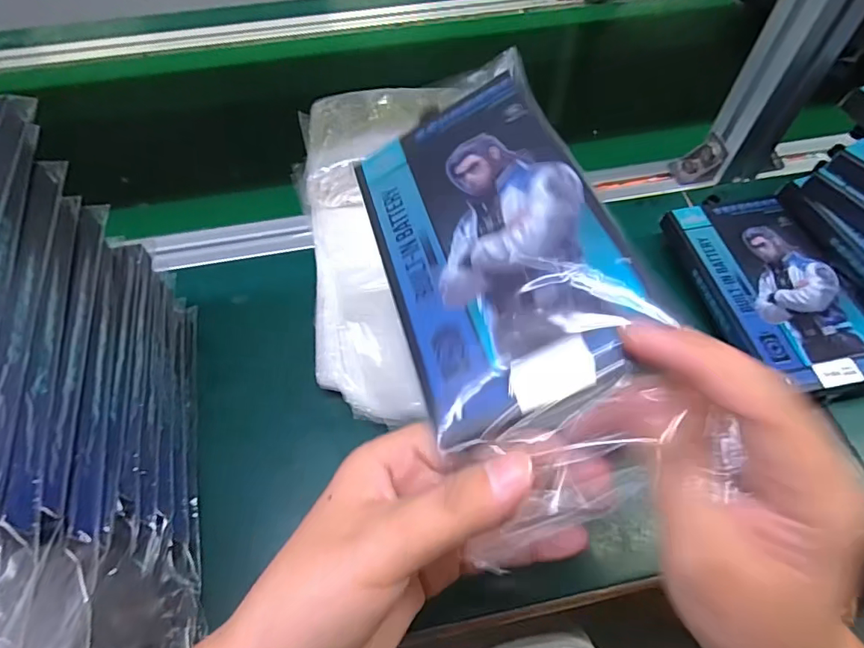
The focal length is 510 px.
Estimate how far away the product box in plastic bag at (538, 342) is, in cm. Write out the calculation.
Edge pixels: (469, 75), (594, 517)
Actual span ~ 20.0 cm
Span in the image = sqrt((594 - 469)**2 + (517 - 75)**2) = 459 px
Depth = focal length * actual span / span in the image = 510 * 20.0 / 459 = 22.2 cm
